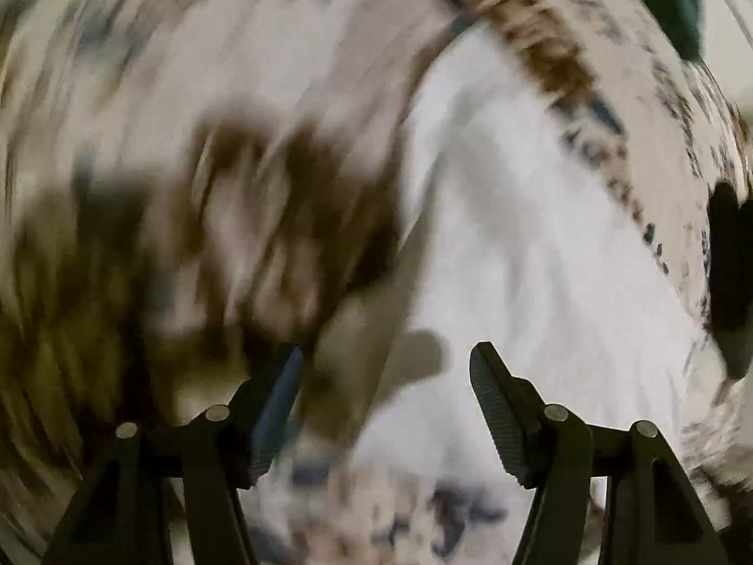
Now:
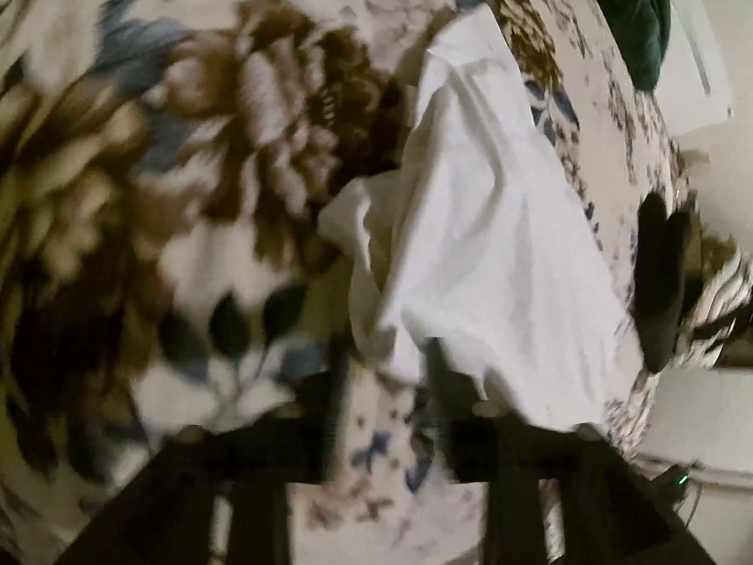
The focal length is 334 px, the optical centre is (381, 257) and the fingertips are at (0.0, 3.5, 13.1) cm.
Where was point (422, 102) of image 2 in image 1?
[411, 192]
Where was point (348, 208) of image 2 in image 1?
[340, 338]
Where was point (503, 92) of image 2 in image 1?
[518, 138]
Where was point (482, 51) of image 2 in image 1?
[483, 91]
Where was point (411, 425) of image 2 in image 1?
[434, 505]
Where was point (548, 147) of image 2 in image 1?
[585, 180]
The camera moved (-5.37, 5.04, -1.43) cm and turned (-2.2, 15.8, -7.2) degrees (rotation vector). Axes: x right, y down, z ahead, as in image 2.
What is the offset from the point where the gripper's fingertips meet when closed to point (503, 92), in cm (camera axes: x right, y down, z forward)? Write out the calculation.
In image 1: (518, 138)
Lens distortion: too large to triangulate
Estimated depth ≈ 22.1 cm
Right of the camera ≈ 9.4 cm
Down from the camera ≈ -12.7 cm
Offset = (right, down, depth) − fingertips = (9.4, -12.7, 22.1) − (0.0, 3.5, 13.1) = (9.4, -16.2, 9.0) cm
Between the fingers? no
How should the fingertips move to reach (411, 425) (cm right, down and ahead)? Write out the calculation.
In image 1: (434, 505)
Lens distortion: large, but it mostly cancels out here
With the camera's turn undone = (434, 505) rotated by (2.2, -15.8, 7.2) degrees = (311, 486)
Parallax in x = 311 − 411 = -100 px
Pixels from centre = 311 − 381 = -70 px
Depth = (focal length × move right − pixels from centre × move ahead) ÷ parallax = (334 × (-5.37) − (-70) × (-1.43)) ÷ (-100) = (-1793.58 − 100.1) ÷ (-100) = -1893.68 ÷ (-100) = 18.9 cm
Right of the camera ≈ 1.8 cm
Down from the camera ≈ 10.5 cm
Offset = (right, down, depth) − fingertips = (1.8, 10.5, 18.9) − (0.0, 3.5, 13.1) = (1.8, 7.0, 5.8) cm
Between the fingers? no
